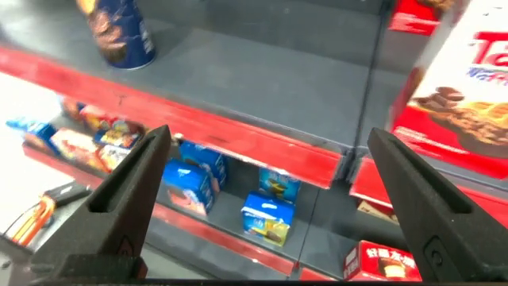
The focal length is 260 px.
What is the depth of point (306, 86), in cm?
31.2
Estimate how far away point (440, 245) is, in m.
0.076
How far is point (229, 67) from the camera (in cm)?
33.3
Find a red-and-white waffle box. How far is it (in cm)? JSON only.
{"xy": [376, 262], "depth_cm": 46.7}
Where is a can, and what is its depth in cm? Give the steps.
Location: (117, 25)
Endpoints: (95, 39), (142, 19)
Apparent size = √((142 - 95)² + (39 - 19)²) = 51 px
Physical size ≈ 5.9 cm
Distance from the camera = focal length · physical size / apparent size = 260 · 5.9 / 51 = 30.1 cm
